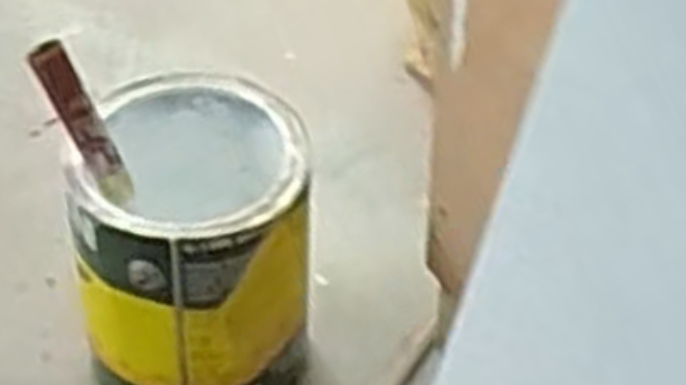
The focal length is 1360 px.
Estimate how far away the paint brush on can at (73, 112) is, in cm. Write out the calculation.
Opposite edges: (40, 43), (124, 205)
True size ≈ 11.8 cm
Size in pixels = √((124 - 40)² + (205 - 43)²) = 182 px
Depth = focal length × true size / size in pixels = 1360 × 11.8 / 182 = 88.2 cm
